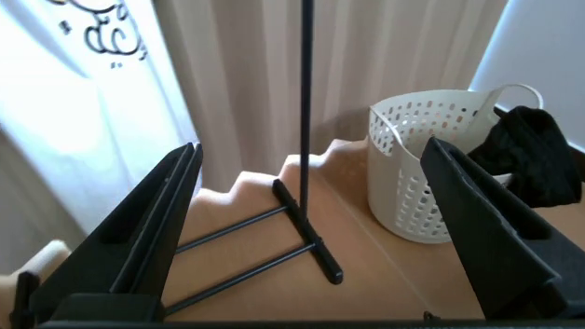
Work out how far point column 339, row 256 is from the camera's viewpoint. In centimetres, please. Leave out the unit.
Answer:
91.3
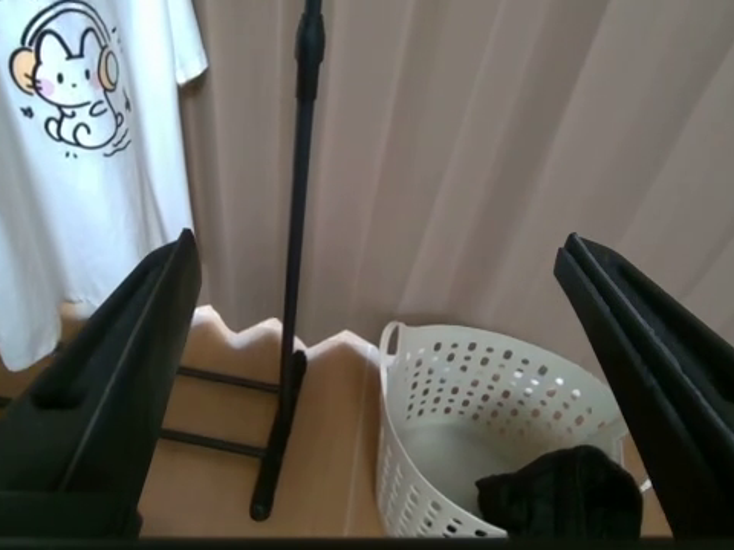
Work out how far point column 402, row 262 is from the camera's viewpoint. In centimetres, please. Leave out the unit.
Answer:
109.0
